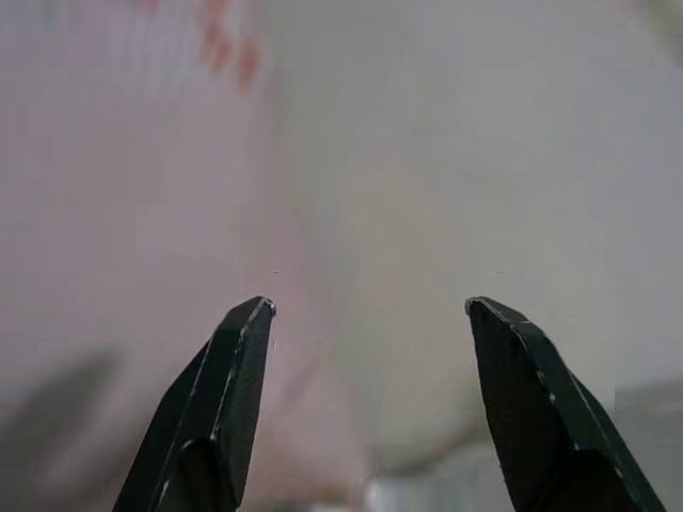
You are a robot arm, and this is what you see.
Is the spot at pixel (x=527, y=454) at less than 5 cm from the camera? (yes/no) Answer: No
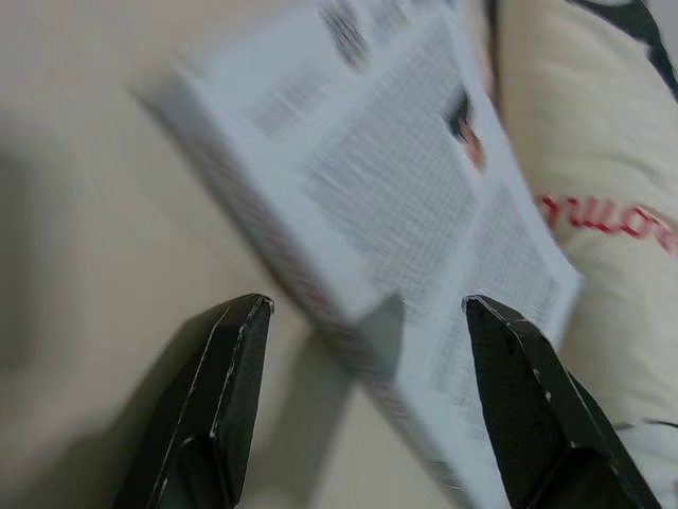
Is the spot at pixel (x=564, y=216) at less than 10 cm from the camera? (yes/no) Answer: No
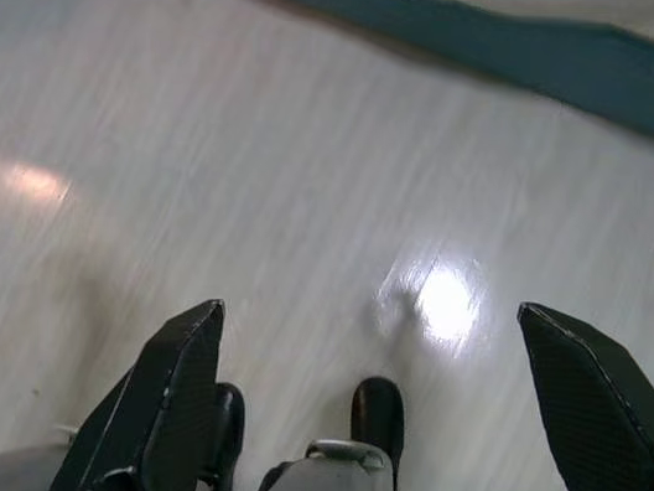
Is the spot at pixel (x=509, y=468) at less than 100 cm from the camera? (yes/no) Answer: Yes
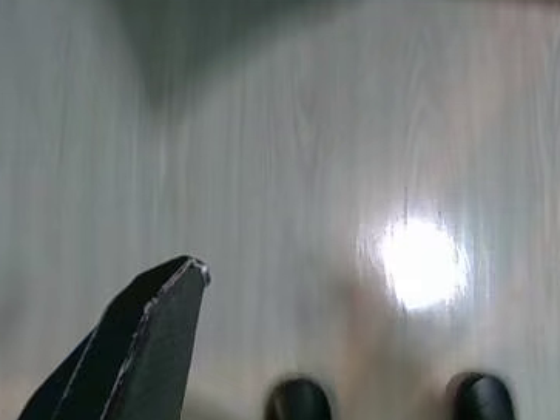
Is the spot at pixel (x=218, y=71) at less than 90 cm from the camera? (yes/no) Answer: Yes
